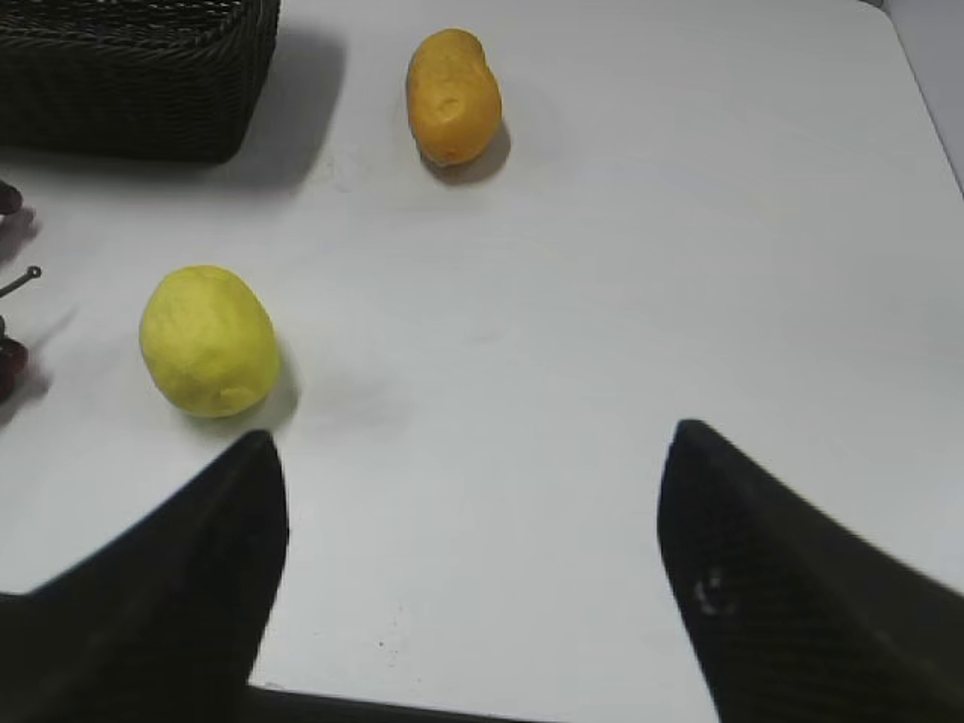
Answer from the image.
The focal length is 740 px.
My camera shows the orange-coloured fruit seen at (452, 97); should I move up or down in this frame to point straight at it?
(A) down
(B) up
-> B
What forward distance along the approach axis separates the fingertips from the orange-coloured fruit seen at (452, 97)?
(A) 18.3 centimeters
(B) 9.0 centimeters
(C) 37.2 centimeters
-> C
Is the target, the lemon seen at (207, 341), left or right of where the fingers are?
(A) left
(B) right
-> A
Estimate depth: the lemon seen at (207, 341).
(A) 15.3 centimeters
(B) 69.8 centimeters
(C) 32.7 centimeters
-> C
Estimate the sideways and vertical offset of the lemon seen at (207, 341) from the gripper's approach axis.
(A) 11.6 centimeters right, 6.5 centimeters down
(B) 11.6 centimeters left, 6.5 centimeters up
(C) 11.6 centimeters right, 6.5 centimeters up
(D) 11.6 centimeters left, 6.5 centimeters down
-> D
